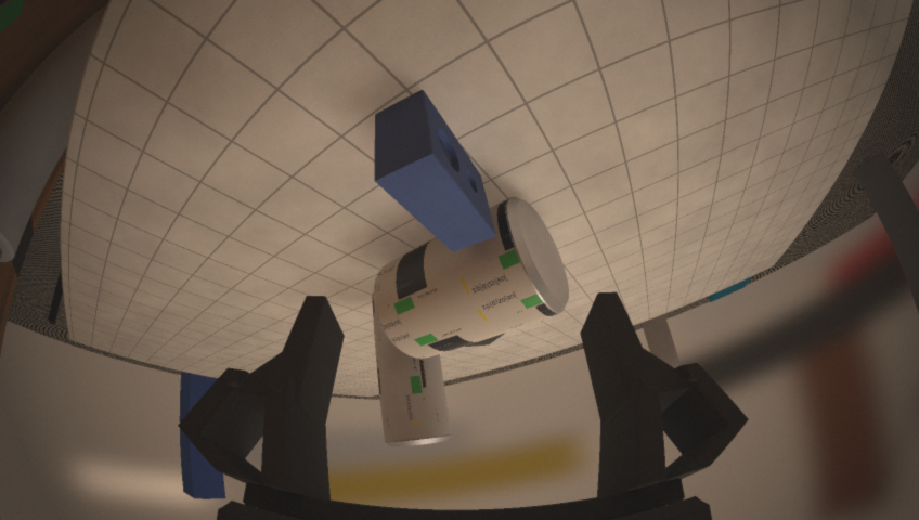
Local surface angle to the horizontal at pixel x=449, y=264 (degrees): 86
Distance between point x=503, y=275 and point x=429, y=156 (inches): 3
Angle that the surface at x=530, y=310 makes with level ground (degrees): 18
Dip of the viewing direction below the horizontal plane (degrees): 28
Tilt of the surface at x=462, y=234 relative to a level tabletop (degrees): 0
